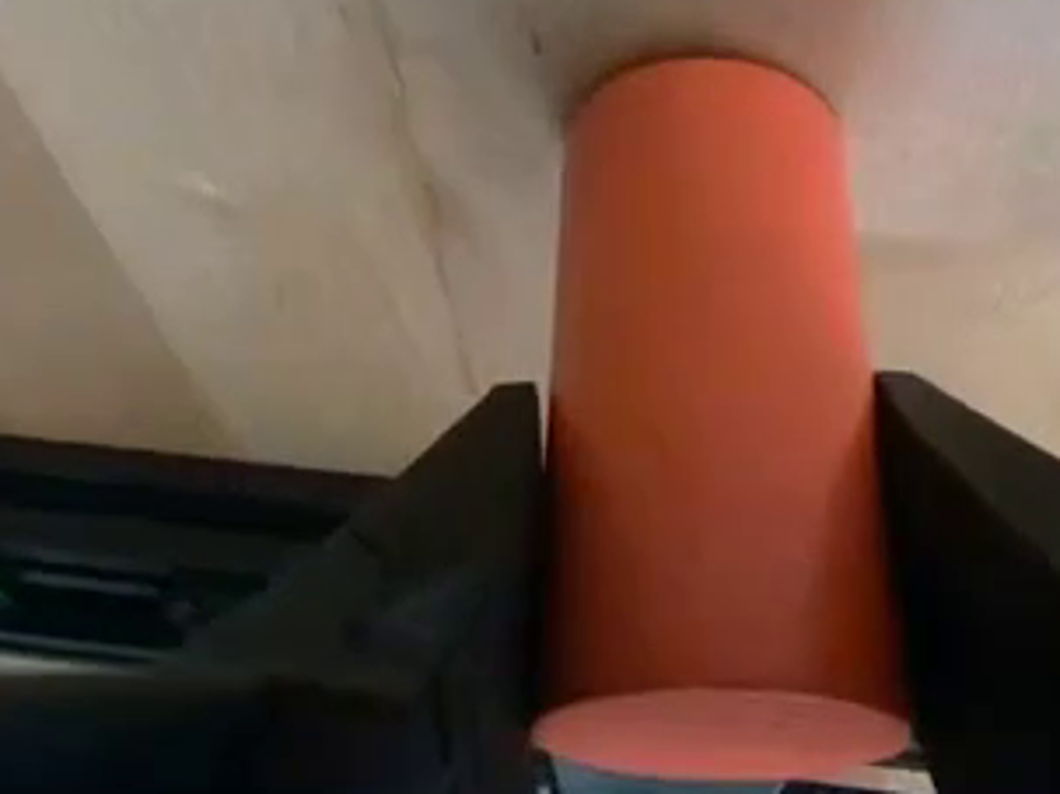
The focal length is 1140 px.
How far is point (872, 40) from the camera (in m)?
0.107
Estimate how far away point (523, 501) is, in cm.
8.0
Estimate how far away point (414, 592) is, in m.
0.066
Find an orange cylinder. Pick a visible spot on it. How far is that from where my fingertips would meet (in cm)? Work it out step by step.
Where the fingertips would meet: pixel (696, 433), depth: about 10.9 cm
Orange cylinder: pixel (701, 316), depth: about 9.1 cm
Forward = object depth - fingertip depth = 9.1 - 10.9 = -1.8 cm
Right of the fingertips: about -0.1 cm
Down from the fingertips: about -1.2 cm
Total distance = sqrt(forward^2 + right^2 + down^2) = sqrt((-1.8)^2 + (-0.1)^2 + (-1.2)^2) = 2.2 cm
